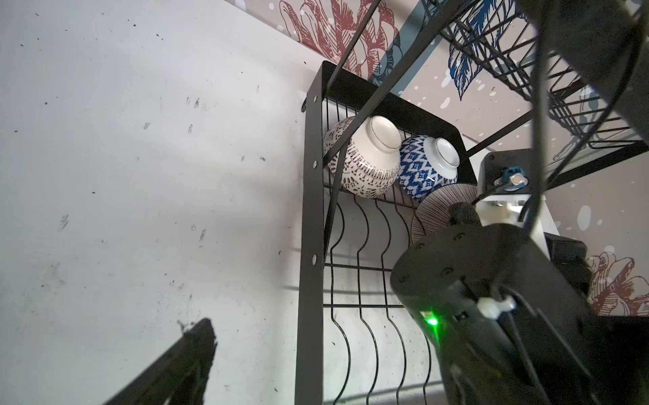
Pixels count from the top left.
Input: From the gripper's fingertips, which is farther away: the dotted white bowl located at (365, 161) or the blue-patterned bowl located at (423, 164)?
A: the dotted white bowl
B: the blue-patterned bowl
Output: B
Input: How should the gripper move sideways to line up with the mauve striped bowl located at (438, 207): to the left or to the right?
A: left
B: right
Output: B
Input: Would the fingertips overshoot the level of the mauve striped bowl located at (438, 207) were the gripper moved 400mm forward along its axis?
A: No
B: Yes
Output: B
